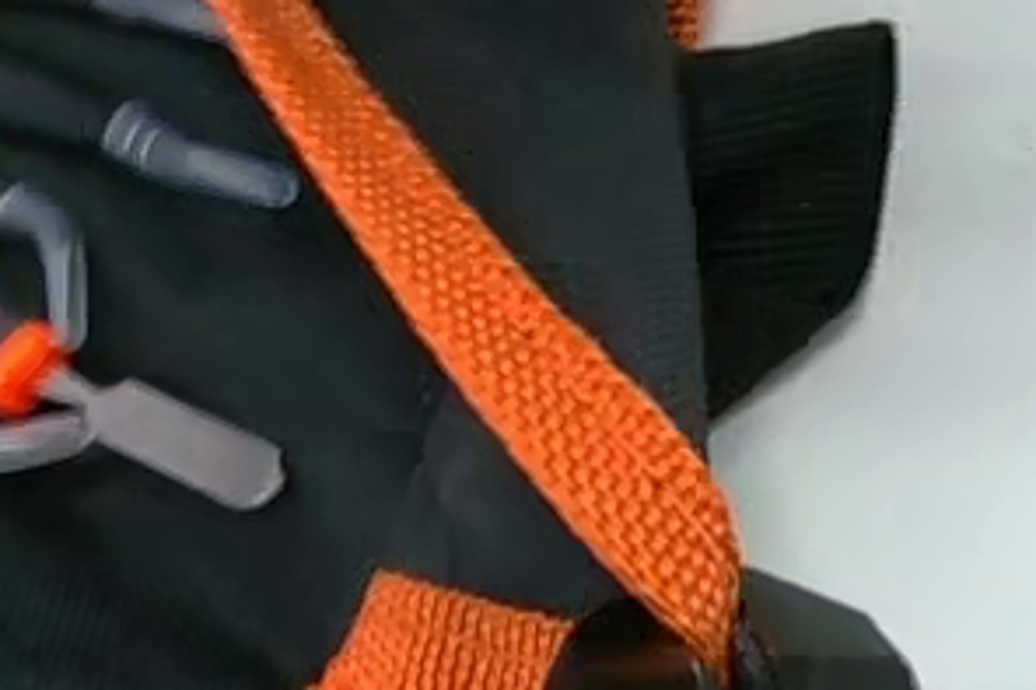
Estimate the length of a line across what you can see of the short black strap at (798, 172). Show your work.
Actual size ≈ 2.8 cm
Edge pixels: (788, 39), (811, 343)
Size in the image = √((811 − 788)² + (343 − 39)²) = 305 px
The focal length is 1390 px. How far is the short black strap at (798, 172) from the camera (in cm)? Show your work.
Depth = focal length × actual size ÷ size in the image = 1390 × 2.8 ÷ 305 = 12.8 cm
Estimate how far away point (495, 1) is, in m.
0.132
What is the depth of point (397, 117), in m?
0.126
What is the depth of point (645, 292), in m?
0.112
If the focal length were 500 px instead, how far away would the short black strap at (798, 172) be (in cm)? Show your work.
Depth = focal length × actual size ÷ size in the image = 500 × 2.8 ÷ 305 = 4.6 cm
